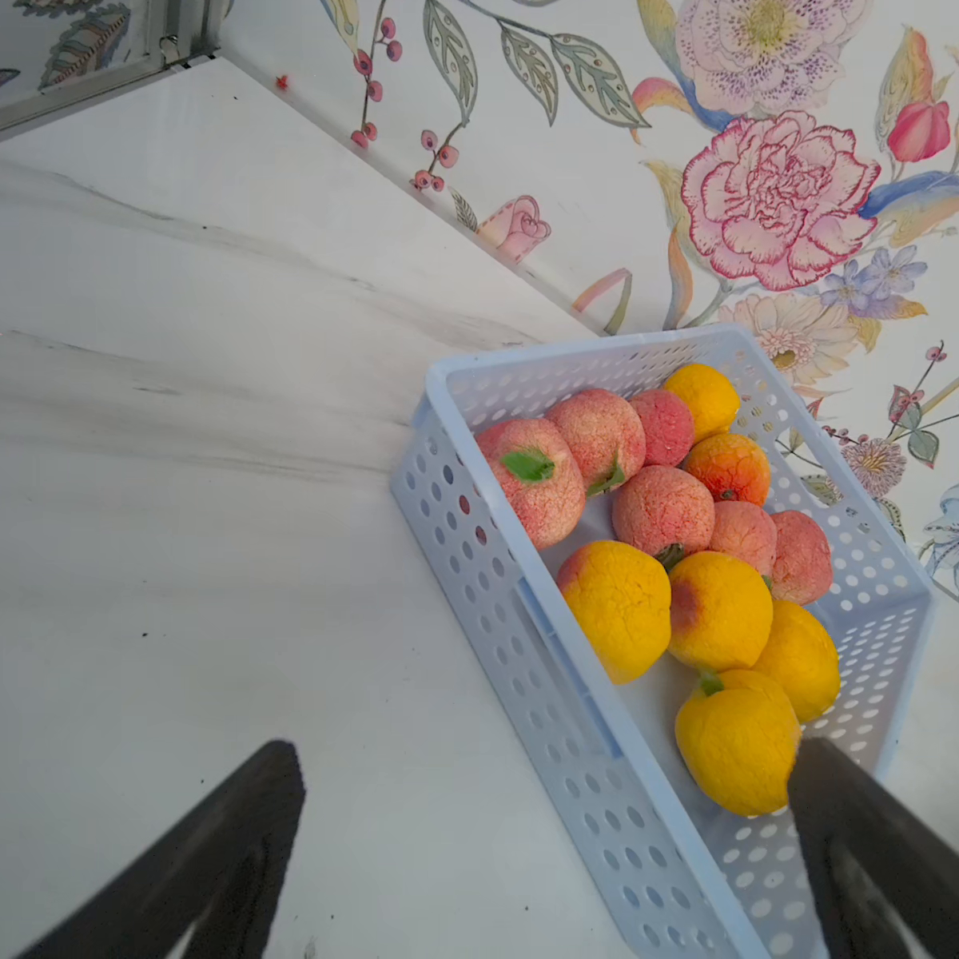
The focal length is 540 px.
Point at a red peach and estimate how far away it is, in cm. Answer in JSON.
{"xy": [527, 451], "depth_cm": 25.5}
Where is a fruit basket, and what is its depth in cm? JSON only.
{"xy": [697, 873], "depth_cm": 17.4}
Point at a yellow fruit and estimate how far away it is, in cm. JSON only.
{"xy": [734, 727], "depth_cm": 25.6}
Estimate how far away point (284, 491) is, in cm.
24.8
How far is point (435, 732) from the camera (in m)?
0.232
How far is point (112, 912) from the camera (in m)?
0.060
